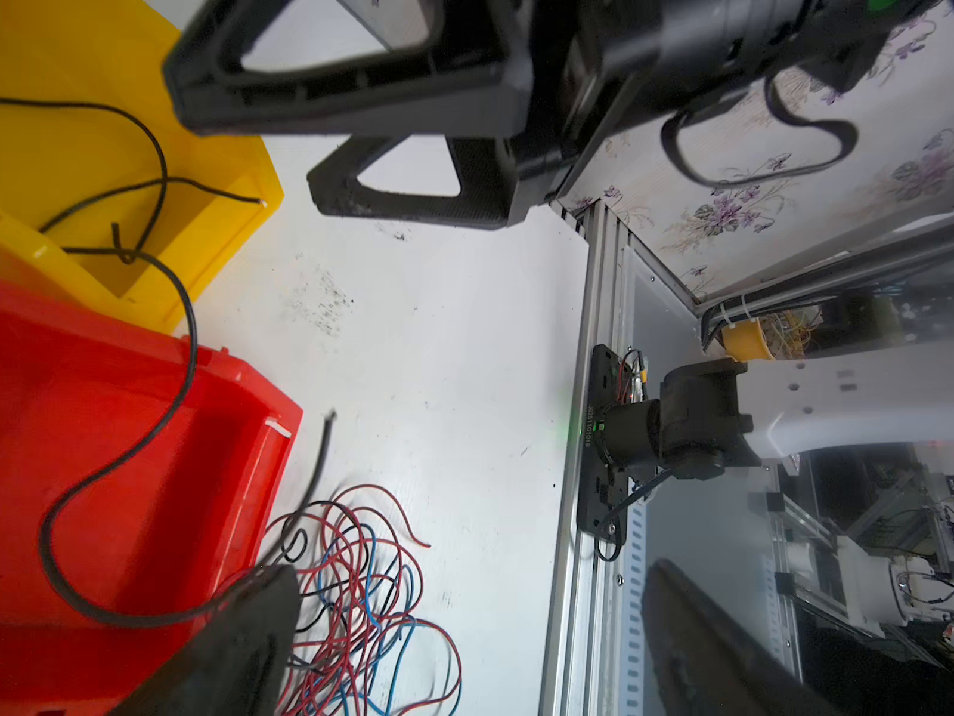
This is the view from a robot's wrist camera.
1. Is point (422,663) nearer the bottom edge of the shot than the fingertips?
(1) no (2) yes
2
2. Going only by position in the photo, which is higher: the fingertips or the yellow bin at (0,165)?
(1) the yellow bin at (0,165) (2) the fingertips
1
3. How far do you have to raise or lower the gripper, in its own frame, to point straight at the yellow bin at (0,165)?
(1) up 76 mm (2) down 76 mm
1
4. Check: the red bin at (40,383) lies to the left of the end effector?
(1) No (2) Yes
2
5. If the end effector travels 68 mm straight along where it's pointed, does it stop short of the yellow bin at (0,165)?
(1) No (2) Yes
2
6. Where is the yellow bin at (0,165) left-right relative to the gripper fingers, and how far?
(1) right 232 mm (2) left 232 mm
2
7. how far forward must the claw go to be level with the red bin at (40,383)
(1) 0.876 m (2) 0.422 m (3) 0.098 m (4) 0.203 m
3
